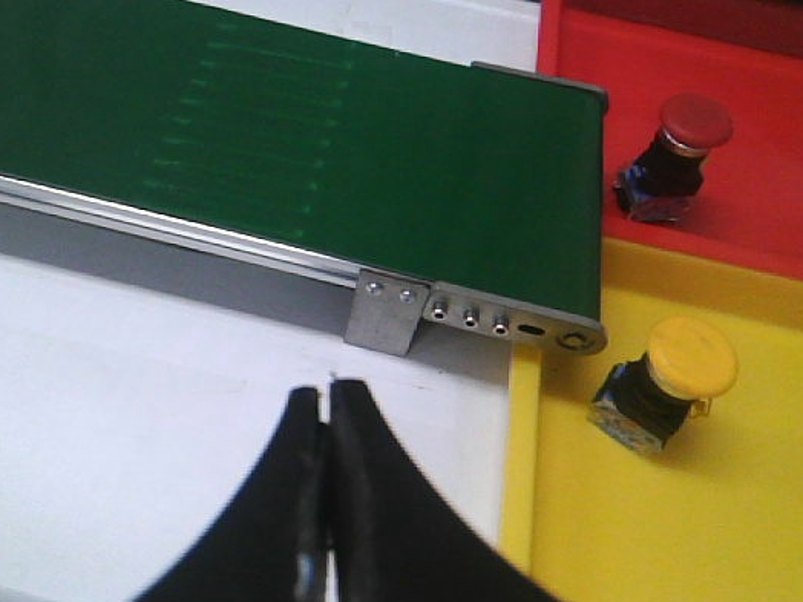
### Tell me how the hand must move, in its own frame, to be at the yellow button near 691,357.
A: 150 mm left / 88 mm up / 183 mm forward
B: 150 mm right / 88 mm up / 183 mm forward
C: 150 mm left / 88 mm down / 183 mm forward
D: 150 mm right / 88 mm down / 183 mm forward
D: 150 mm right / 88 mm down / 183 mm forward

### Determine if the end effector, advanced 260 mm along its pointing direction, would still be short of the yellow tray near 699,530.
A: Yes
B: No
B: No

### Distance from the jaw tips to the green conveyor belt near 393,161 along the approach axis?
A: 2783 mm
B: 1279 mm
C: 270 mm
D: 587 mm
C: 270 mm

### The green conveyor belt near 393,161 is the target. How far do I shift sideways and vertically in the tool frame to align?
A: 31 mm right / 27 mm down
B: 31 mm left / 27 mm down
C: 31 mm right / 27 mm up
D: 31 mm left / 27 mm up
A: 31 mm right / 27 mm down

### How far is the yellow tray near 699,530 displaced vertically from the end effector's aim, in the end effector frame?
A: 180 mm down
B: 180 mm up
A: 180 mm down

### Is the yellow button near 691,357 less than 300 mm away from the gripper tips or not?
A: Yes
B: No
A: Yes

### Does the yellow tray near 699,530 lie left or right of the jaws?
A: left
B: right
B: right

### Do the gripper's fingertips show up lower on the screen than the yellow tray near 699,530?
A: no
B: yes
A: no

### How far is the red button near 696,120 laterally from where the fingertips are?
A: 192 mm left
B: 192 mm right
B: 192 mm right

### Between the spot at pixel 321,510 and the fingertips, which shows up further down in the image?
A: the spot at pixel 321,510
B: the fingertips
A: the spot at pixel 321,510

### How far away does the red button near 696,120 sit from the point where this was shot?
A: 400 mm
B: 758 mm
A: 400 mm

